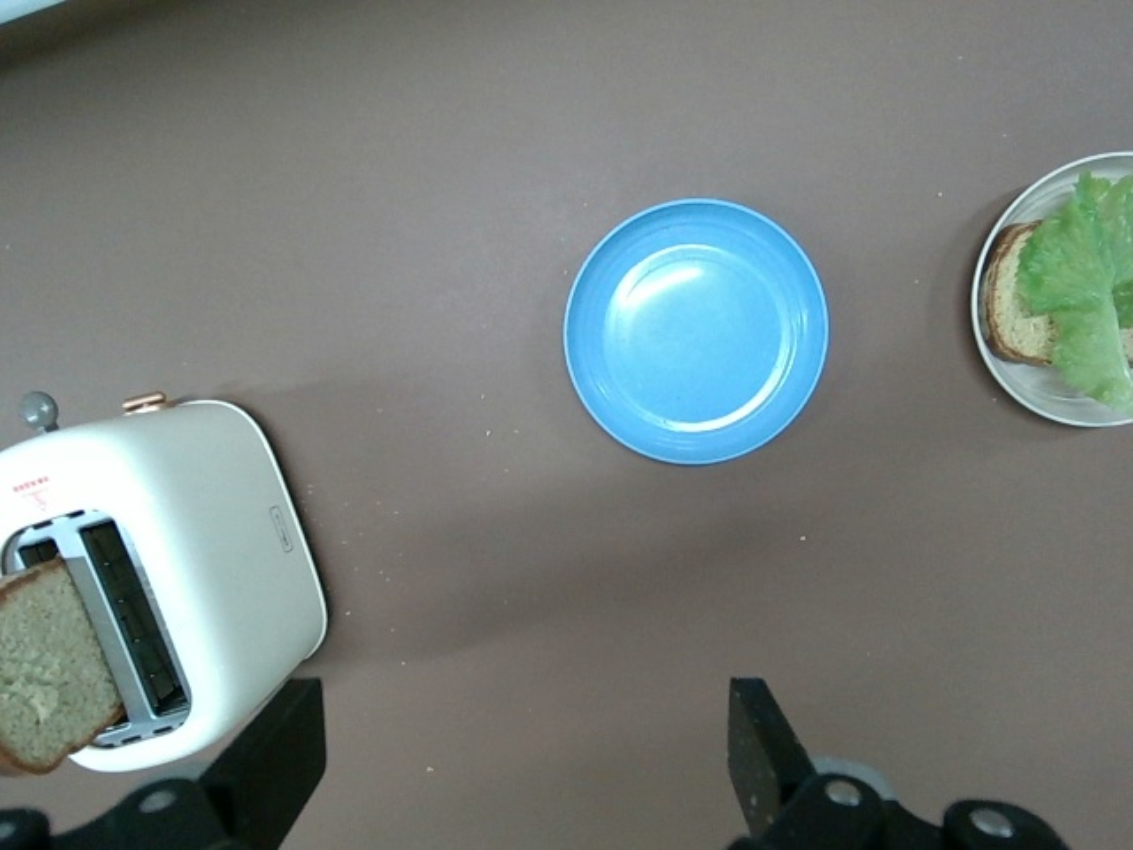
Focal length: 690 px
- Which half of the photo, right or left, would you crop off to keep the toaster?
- Right
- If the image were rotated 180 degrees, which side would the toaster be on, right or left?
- Right
